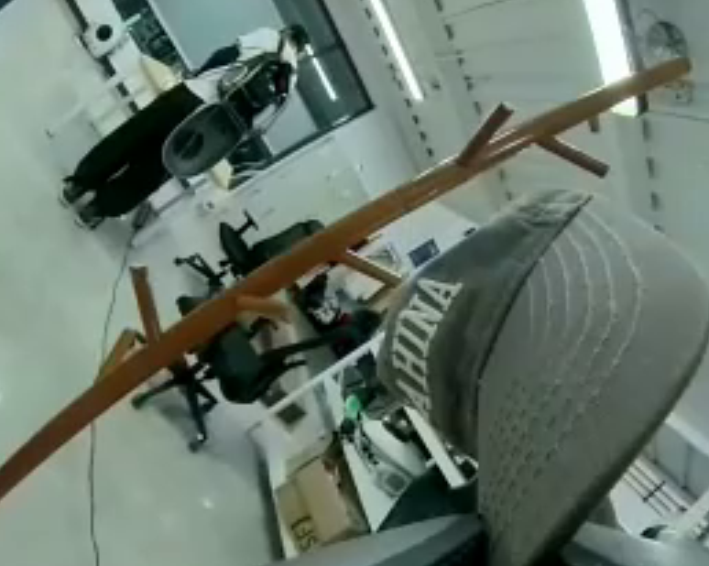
which one is more distant pixel (x=529, y=75) or pixel (x=306, y=526) Answer: pixel (x=529, y=75)
Work out how far pixel (x=331, y=166) is from the camera's viewpoint. Report lengths in feet. Digits only. Answer: 17.0
How far away from the viewer does pixel (x=432, y=28) sit in feet? Digits only. Answer: 11.0
Please tell me the depth of pixel (x=413, y=254) as seen from the camera. Report lengths in feet. Digits only. Answer: 20.2
Which is closer to where the photo was taken from, pixel (x=696, y=495) or pixel (x=193, y=413)? Answer: pixel (x=696, y=495)
For the log: distance between pixel (x=193, y=413) and pixel (x=331, y=166) in feet? Digits only. Answer: 12.3
